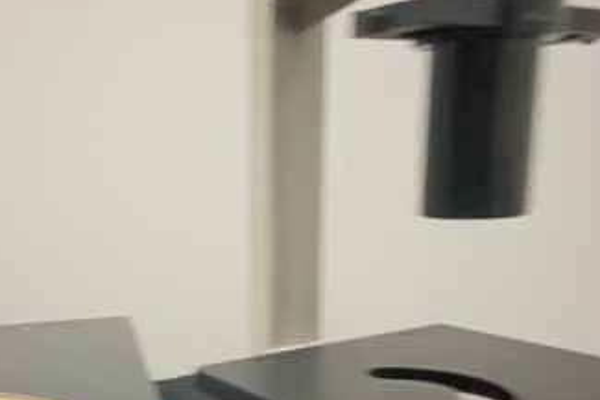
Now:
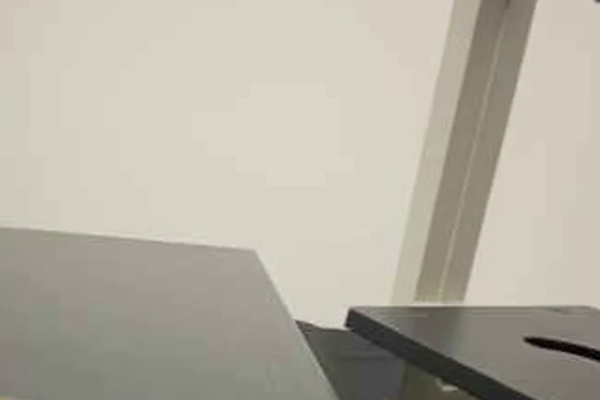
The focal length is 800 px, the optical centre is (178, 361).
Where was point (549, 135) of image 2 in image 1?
[408, 155]
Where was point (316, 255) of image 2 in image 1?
[212, 302]
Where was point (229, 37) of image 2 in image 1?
[87, 106]
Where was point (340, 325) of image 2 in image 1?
hidden
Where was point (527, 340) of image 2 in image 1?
[371, 373]
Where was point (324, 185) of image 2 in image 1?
[206, 233]
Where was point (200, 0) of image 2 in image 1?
[51, 75]
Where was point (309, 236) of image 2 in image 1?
[201, 285]
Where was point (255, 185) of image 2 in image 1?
[139, 244]
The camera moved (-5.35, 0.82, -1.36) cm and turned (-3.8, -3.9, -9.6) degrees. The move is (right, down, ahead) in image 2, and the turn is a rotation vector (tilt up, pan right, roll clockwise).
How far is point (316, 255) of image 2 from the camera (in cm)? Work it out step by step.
In image 1: (212, 302)
Lens distortion: small
With the camera's turn undone = (212, 302) rotated by (3.8, 3.9, 9.6) degrees = (281, 259)
Parallax in x = 281 - 316 = -35 px
Pixels from centre = 281 - 178 = 103 px
Depth = (focal length * move right - pixels from centre * move ahead) / parallax = (800 * (-5.35) - 103 * (-1.36)) / (-35) = (-4280 - (-140.08)) / (-35) = -4139.92 / (-35) = 118.3 cm
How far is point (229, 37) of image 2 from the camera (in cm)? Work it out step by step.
In image 1: (87, 106)
Lens distortion: small
With the camera's turn undone = (87, 106) rotated by (3.8, 3.9, 9.6) degrees = (189, 40)
Parallax in x = 189 - 229 = -40 px
Pixels from centre = 189 - 178 = 11 px
Depth = (focal length * move right - pixels from centre * move ahead) / parallax = (800 * (-5.35) - 11 * (-1.36)) / (-40) = (-4280 - (-14.96)) / (-40) = -4265.04 / (-40) = 106.6 cm
